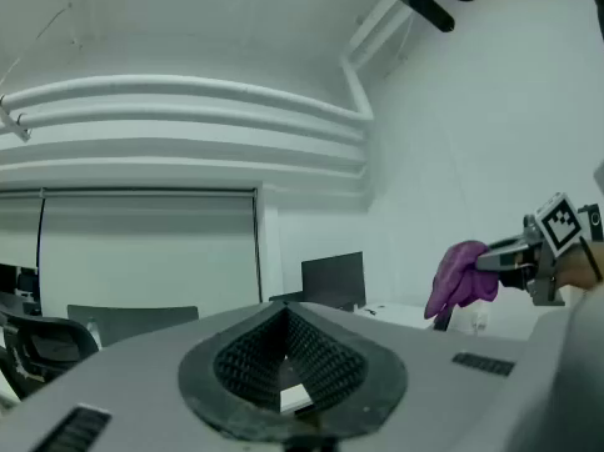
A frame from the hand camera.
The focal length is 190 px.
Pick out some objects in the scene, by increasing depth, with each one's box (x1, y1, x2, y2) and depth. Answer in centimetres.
white desk: [355, 302, 434, 330], 114.1 cm
black computer monitor: [301, 252, 366, 310], 117.1 cm

